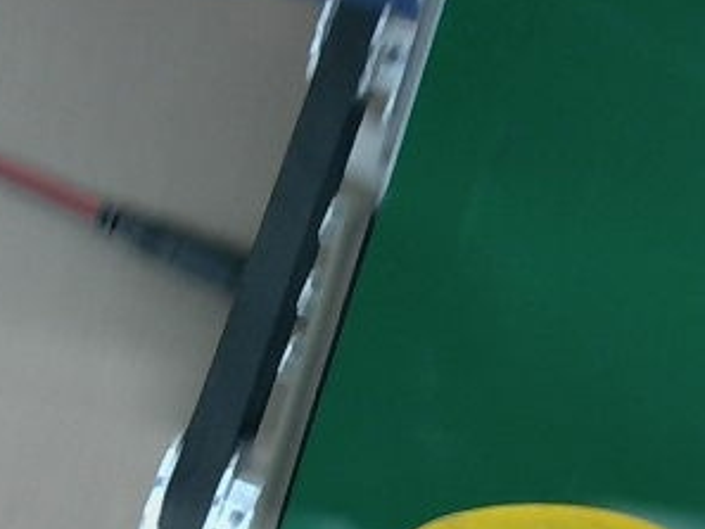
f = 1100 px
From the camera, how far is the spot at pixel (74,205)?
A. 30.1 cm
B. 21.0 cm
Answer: A. 30.1 cm
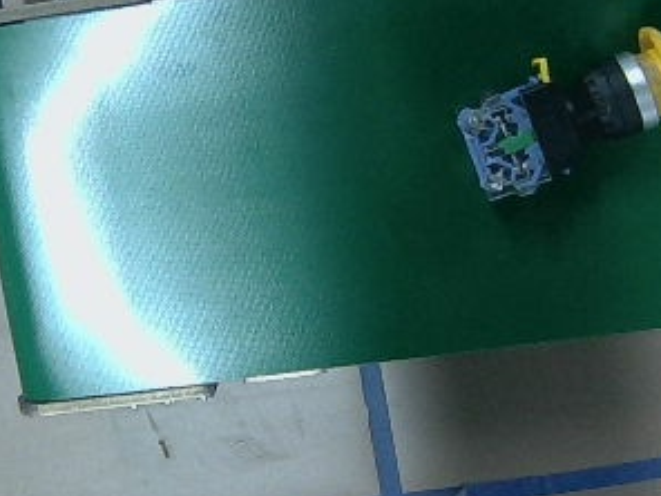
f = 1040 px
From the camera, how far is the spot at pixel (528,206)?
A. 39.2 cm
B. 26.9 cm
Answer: A. 39.2 cm
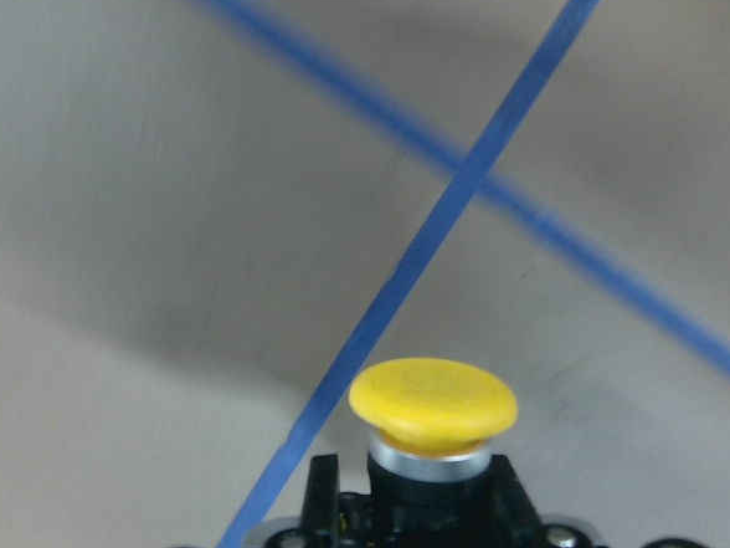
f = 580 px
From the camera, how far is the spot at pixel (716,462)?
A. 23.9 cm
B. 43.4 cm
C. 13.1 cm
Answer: A. 23.9 cm
